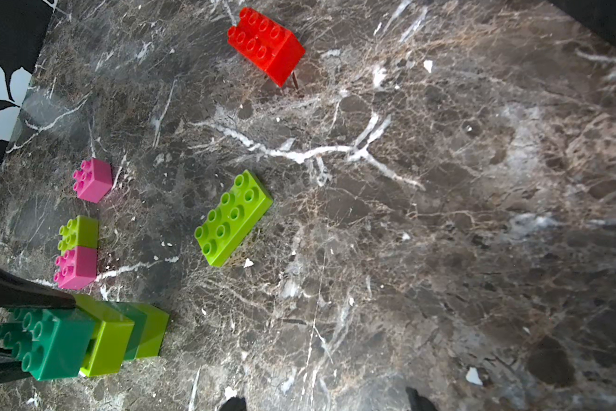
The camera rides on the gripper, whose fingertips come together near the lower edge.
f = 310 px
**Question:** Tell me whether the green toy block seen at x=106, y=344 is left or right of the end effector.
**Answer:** left

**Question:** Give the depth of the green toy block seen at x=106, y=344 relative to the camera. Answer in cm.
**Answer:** 19.6

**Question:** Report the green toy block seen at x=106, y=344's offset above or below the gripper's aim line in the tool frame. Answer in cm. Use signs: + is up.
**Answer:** -6.0

